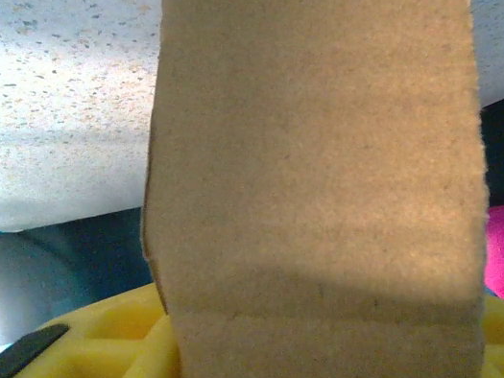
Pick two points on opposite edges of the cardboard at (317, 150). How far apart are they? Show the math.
Actual size ≈ 5.3 cm
Edge pixels: (150, 150), (482, 150)
Size in pixels = 482 - 150 = 332 px
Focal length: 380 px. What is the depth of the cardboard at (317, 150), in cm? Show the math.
Depth = focal length × actual size / size in pixels = 380 × 5.3 / 332 = 6.1 cm
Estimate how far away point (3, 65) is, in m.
0.148
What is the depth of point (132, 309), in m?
0.070
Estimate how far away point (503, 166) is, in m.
0.534
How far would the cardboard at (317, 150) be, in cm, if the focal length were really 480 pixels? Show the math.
Depth = focal length × actual size / size in pixels = 480 × 5.3 / 332 = 7.7 cm
